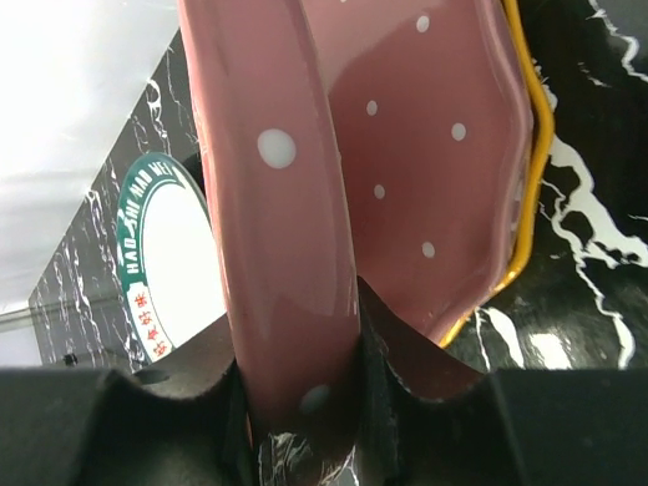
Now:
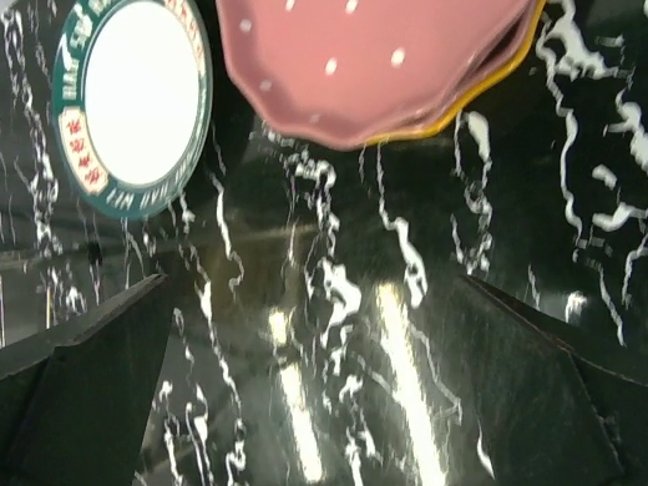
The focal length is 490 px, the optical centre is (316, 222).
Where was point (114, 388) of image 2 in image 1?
on the gripper
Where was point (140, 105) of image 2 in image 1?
[184, 280]
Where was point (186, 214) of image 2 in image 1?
hidden
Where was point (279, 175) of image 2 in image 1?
hidden
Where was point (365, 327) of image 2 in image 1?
out of view
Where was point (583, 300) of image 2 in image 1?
out of view
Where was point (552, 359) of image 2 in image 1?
on the gripper
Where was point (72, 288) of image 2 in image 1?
hidden
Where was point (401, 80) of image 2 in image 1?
hidden
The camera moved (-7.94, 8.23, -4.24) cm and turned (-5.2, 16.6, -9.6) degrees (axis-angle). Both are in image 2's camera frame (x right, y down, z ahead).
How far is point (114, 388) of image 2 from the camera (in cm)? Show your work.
Same point in image 1: it moves with the camera, so can't triangulate
Depth by eye ≈ 10.5 cm
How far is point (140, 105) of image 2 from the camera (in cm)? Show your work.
Same point in image 1: (184, 280)
Lens distortion: small
Without the rotation = (184, 280) rotated by (5.2, -16.6, 9.6) degrees = (10, 201)
Shift in x = 10 - 140 = -130 px
Pixels from centre = 10 - 316 = -306 px
Depth = (focal length · move right - pixels from centre · move ahead) / shift = (490 · (-7.94) - (-306) · (-4.24)) / (-130) = (-3890.6 - 1297.44) / (-130) = -5188.04 / (-130) = 39.9 cm
